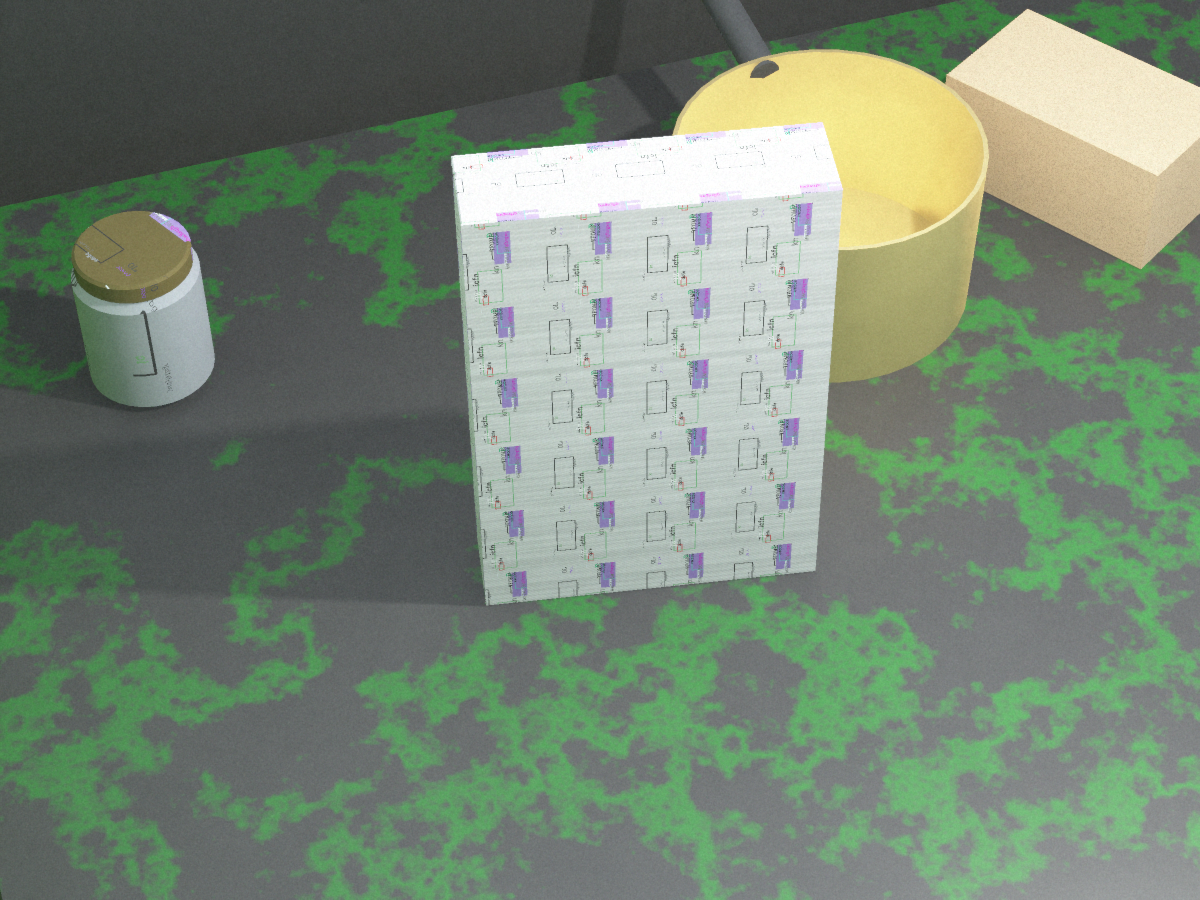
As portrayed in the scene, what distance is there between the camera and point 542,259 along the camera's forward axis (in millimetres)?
1337

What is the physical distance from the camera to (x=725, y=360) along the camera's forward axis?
1.41 m

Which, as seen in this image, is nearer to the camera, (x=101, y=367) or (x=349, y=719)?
(x=349, y=719)

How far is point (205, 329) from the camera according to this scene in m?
1.63

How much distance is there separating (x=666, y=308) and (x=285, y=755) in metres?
0.33

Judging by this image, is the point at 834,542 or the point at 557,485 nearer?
the point at 557,485

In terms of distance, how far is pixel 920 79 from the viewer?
169.1 centimetres

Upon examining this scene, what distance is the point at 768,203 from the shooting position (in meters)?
1.33

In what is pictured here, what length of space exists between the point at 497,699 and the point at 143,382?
1.071ft

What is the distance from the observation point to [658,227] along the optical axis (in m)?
1.33

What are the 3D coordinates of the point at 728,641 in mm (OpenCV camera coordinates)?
(75, 111, 1504)

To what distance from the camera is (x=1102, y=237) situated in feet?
5.68

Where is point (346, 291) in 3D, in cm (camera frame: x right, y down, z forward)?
(-16.8, -10.5, 171.9)

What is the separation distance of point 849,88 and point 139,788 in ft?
2.19

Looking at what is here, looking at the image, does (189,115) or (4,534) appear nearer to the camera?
(4,534)

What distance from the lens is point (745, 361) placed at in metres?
1.41

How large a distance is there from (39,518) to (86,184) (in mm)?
365

